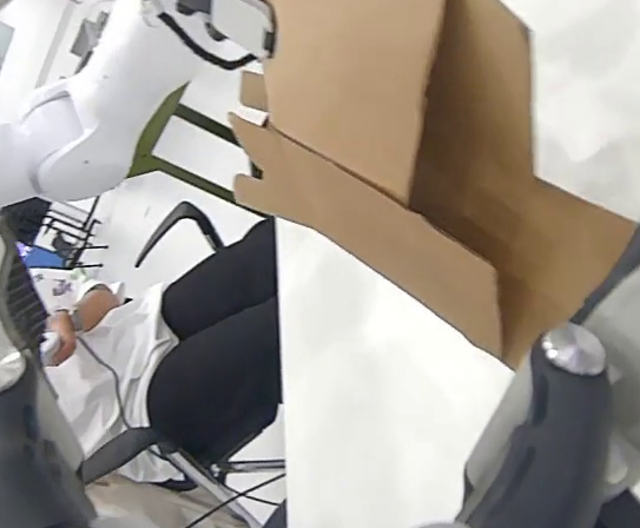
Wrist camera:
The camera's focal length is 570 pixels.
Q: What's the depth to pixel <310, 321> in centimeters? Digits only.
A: 56.6
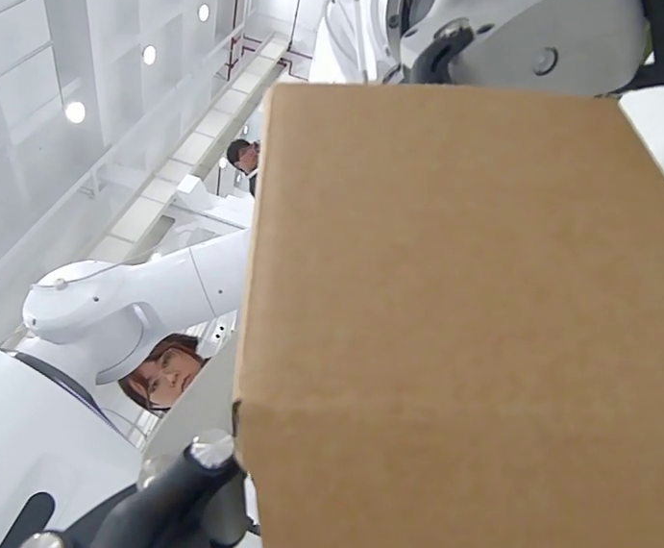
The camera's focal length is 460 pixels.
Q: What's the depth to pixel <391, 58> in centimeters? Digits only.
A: 23.6
